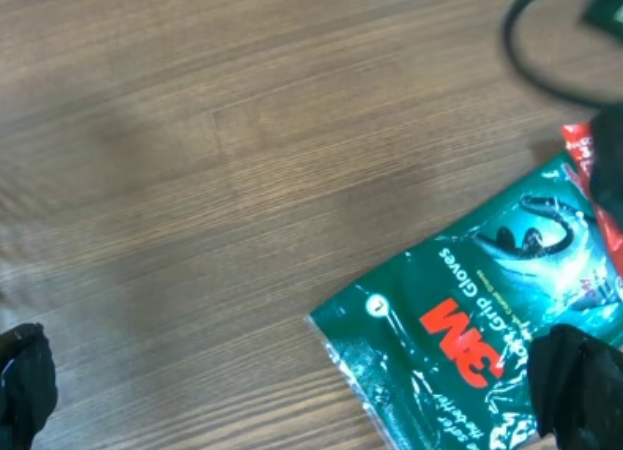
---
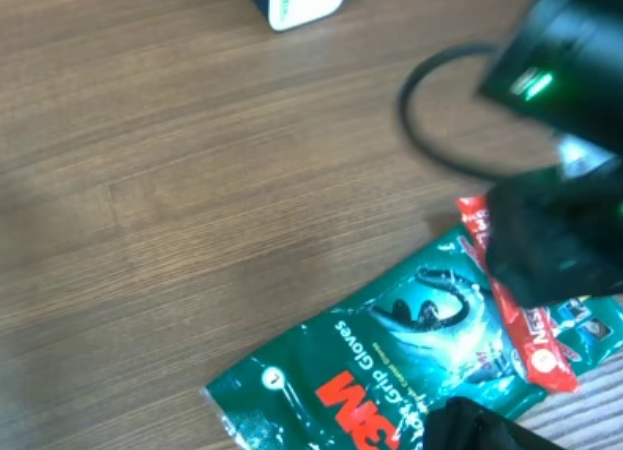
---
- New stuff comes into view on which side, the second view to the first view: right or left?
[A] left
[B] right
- [A] left
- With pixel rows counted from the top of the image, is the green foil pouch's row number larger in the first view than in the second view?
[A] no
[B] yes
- [A] no
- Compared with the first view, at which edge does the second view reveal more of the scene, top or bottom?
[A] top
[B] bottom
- [A] top
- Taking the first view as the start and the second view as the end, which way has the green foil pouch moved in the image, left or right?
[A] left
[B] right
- [A] left
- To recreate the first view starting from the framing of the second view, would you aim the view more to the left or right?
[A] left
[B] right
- [A] left
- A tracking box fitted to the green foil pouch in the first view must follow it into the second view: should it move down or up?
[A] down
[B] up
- [A] down
